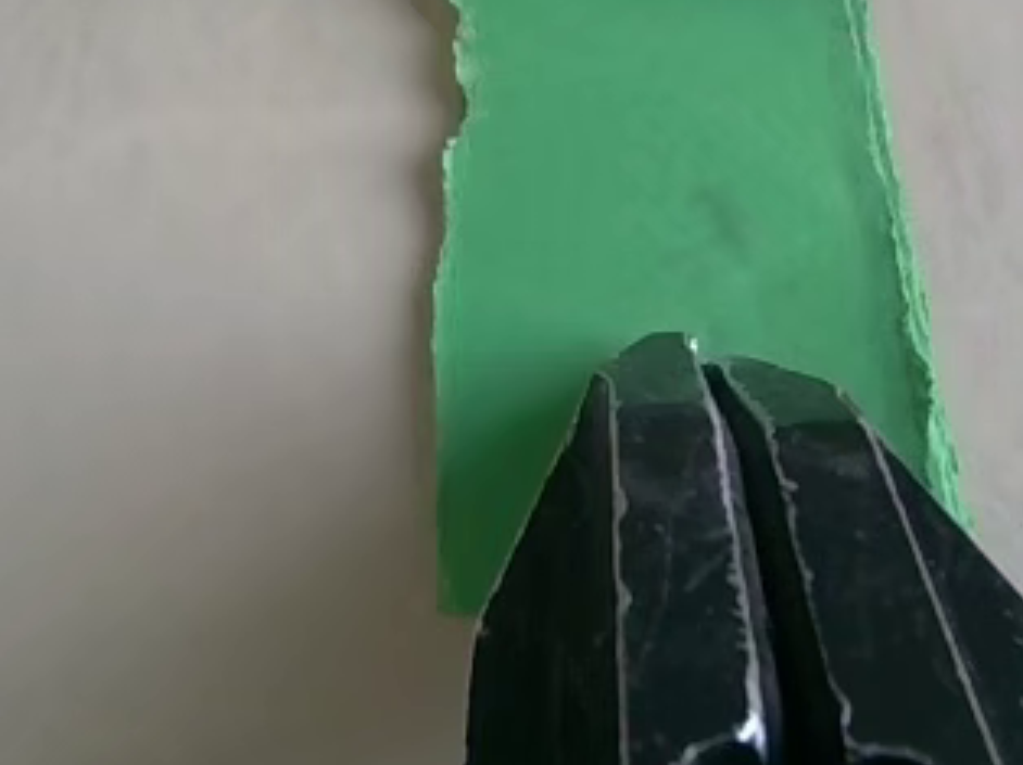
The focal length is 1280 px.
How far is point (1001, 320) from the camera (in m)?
0.113
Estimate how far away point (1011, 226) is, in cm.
11.7
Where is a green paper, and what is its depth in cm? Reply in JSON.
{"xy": [666, 161], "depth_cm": 11.6}
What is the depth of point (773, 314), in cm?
11.1
